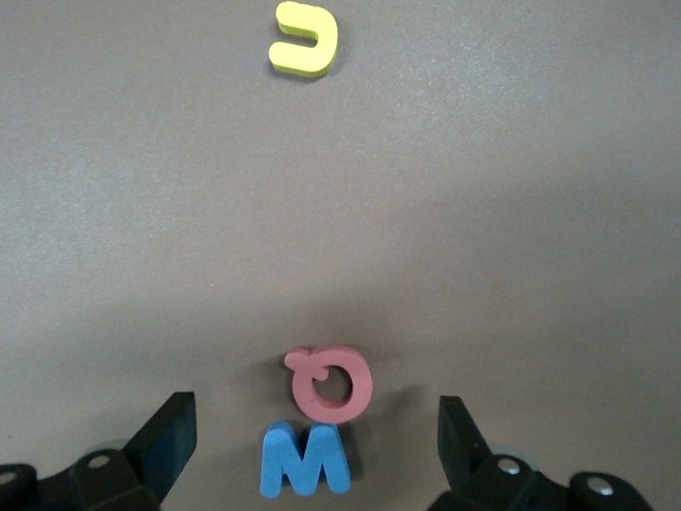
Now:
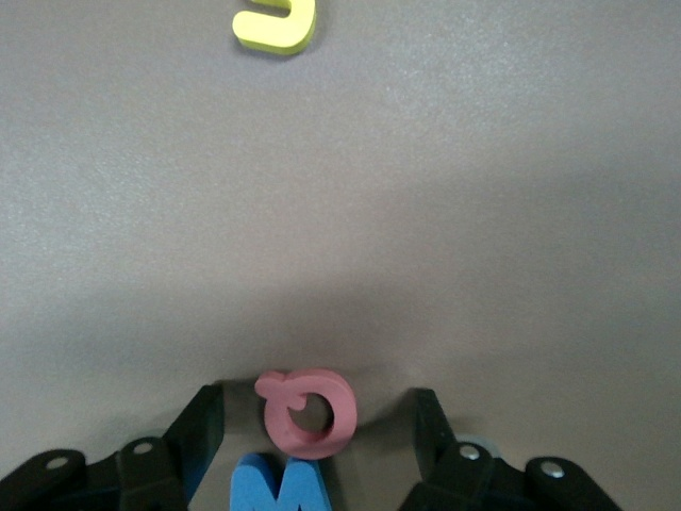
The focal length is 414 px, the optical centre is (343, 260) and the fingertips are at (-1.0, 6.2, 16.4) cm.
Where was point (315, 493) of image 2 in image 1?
[336, 453]
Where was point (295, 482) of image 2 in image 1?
[318, 444]
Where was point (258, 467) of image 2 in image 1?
[286, 431]
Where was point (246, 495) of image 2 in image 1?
[276, 455]
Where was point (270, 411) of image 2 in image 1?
[297, 381]
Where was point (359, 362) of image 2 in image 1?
[374, 340]
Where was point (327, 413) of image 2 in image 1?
[346, 383]
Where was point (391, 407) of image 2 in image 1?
[404, 381]
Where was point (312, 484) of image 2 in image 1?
[333, 446]
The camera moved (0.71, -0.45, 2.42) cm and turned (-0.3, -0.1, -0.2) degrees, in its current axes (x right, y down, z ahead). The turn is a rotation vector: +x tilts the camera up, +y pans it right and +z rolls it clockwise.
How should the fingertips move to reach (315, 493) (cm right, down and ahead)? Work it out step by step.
Same point in image 1: (336, 453)
Lens distortion: small
Without the rotation = (336, 453) rotated by (0.3, 0.1, 0.2) degrees = (336, 450)
Shift in y = 450 - 493 = -43 px
Pixels from centre = 450 - 260 = 190 px
Depth = (focal length * move down - pixels from centre * move ahead) / shift = (414 * (-0.45) - 190 * 2.42) / (-43) = (-186.3 - 459.8) / (-43) = -646.1 / (-43) = 15.0 cm
Right of the camera = (x - centre x) * depth / focal length = (315 - 343) * 15.0 / 414 = -1.0 cm
Down from the camera = (y - centre y) * depth / focal length = (493 - 260) * 15.0 / 414 = 8.4 cm
From the fingertips = (right, down, depth) - fingertips = (-1.0, 8.4, 15.0) - (-1.0, 6.2, 16.4) = (0.0, 2.2, -1.4) cm
If I closed now, would that point be between the fingertips? no
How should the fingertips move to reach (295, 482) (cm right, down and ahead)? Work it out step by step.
Same point in image 1: (318, 444)
Lens distortion: small
Without the rotation = (318, 444) rotated by (0.3, 0.1, 0.2) degrees = (318, 441)
Shift in y = 441 - 482 = -41 px
Pixels from centre = 441 - 260 = 181 px
Depth = (focal length * move down - pixels from centre * move ahead) / shift = (414 * (-0.45) - 181 * 2.42) / (-41) = (-186.3 - 438.02) / (-41) = -624.32 / (-41) = 15.2 cm
Right of the camera ≈ -1.8 cm
Down from the camera ≈ 8.3 cm
From the fingertips = (right, down, depth) - fingertips = (-1.8, 8.3, 15.2) - (-1.0, 6.2, 16.4) = (-0.8, 2.1, -1.2) cm
If I closed now, would that point be between the fingertips? no
